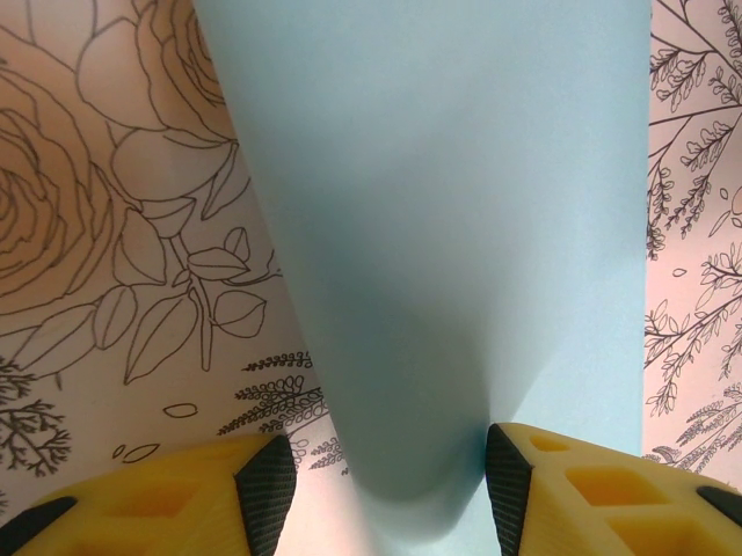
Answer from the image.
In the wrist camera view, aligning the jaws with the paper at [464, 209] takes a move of 16 millimeters to the right and 45 millimeters up.
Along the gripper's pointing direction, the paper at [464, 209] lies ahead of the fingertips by 17 millimeters.
